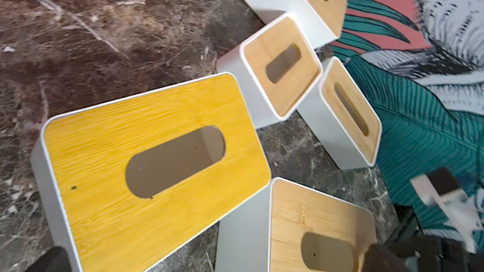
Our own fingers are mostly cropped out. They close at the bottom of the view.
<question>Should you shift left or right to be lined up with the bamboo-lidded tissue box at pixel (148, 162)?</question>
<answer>Left, no doubt.</answer>
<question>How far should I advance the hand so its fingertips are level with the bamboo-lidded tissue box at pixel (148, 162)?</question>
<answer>0.137 meters.</answer>
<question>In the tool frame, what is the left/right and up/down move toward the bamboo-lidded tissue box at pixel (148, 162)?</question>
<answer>Move the gripper 0.055 meters left and 0.076 meters down.</answer>
